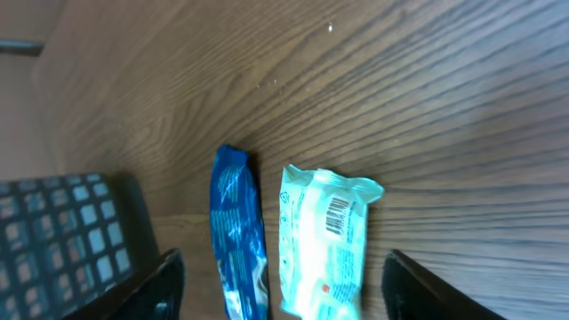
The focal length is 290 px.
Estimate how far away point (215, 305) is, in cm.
35.4
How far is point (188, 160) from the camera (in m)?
0.335
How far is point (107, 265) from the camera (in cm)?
36.0
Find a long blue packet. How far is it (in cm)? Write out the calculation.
Position in the image: (236, 220)
Edges: (212, 235), (263, 230)
Size in pixels = √((263 - 212)² + (235 - 230)²) = 51 px
True size ≈ 4.8 cm
Depth = focal length × true size / size in pixels = 290 × 4.8 / 51 = 27.3 cm
